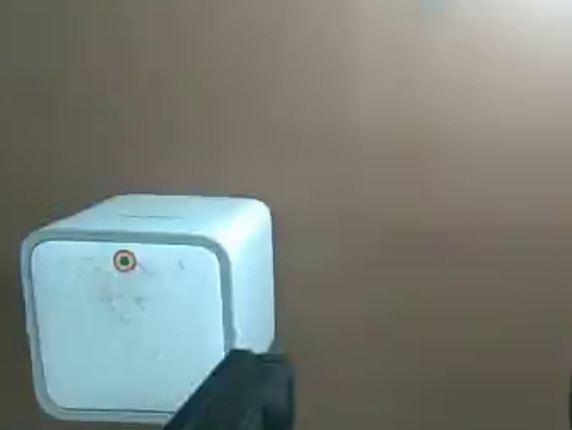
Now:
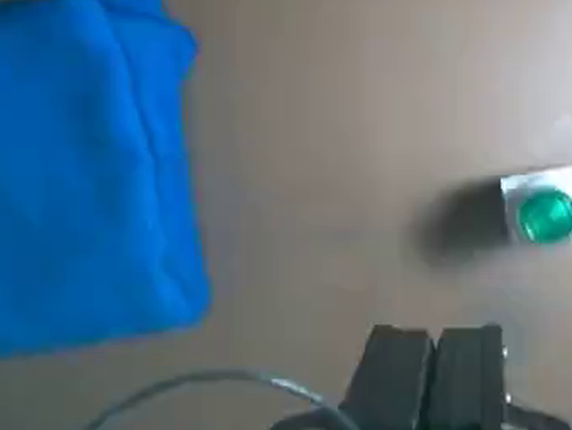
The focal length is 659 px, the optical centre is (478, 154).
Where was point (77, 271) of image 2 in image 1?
out of view
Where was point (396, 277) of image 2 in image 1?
out of view
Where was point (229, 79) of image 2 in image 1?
out of view
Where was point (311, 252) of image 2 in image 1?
out of view
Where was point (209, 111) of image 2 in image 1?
out of view
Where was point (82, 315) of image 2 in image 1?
out of view
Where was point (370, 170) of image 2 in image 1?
out of view
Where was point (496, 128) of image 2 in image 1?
out of view
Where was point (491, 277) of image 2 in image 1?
out of view
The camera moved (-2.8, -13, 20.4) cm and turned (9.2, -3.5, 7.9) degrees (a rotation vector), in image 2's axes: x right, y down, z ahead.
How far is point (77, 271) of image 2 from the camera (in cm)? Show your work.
Same point in image 1: out of view, so can't triangulate
Depth by eye: about 32.2 cm
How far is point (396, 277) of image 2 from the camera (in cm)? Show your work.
Same point in image 1: out of view, so can't triangulate
Depth by eye: about 34.4 cm
